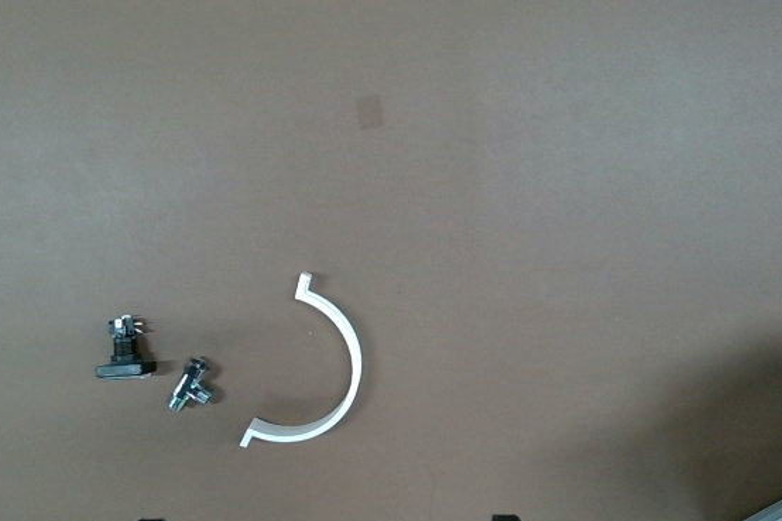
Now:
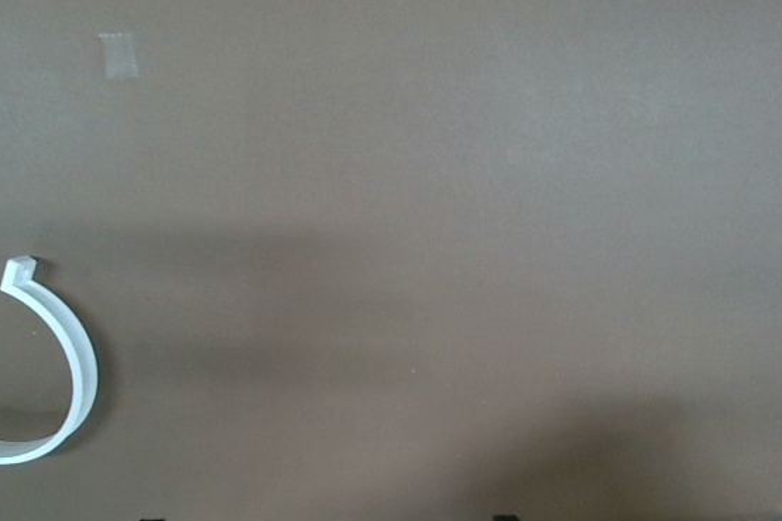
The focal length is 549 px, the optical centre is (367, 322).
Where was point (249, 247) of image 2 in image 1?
[476, 240]
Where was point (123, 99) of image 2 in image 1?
[374, 142]
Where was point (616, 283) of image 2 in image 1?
[776, 222]
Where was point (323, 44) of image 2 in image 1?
[522, 78]
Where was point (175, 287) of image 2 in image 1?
[420, 279]
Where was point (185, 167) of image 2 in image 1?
[423, 185]
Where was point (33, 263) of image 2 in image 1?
[310, 276]
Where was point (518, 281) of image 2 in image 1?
[694, 234]
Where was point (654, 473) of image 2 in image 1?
out of view
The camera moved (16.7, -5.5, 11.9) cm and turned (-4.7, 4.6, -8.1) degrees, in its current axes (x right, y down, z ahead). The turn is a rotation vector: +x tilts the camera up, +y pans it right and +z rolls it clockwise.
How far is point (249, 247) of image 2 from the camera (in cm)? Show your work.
Same point in image 1: (476, 240)
Lens distortion: small
With the camera's turn undone = (476, 240) rotated by (4.7, -4.6, 8.1) degrees = (446, 208)
Parallax in x = 446 − 249 = 197 px
Pixels from centre = 446 − 367 = 79 px
Depth = (focal length × move right − pixels from centre × move ahead) ÷ parallax = (549 × 16.7 − 79 × 11.9) ÷ 197 = (9168.3 − 940.1) ÷ 197 = 8228.2 ÷ 197 = 41.8 cm
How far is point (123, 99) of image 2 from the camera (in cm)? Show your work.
Same point in image 1: (374, 142)
Lens distortion: small
With the camera's turn undone = (374, 142) rotated by (4.7, -4.6, 8.1) degrees = (359, 90)
Parallax in x = 359 − 123 = 236 px
Pixels from centre = 359 − 367 = -8 px
Depth = (focal length × move right − pixels from centre × move ahead) ÷ parallax = (549 × 16.7 − (-8) × 11.9) ÷ 236 = (9168.3 − (-95.2)) ÷ 236 = 9263.5 ÷ 236 = 39.3 cm
